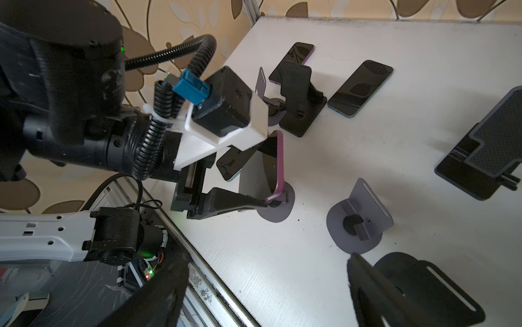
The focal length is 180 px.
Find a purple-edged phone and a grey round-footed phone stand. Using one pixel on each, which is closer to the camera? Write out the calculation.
Purple-edged phone: at (301, 50), depth: about 53.5 cm
Grey round-footed phone stand: at (280, 208), depth: about 37.2 cm
Comparison: 37.2 < 53.5
Closer: grey round-footed phone stand
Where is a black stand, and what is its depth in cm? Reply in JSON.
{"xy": [385, 283], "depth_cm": 7.3}
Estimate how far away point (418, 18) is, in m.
0.467
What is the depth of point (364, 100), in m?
0.402
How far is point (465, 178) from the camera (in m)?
0.284
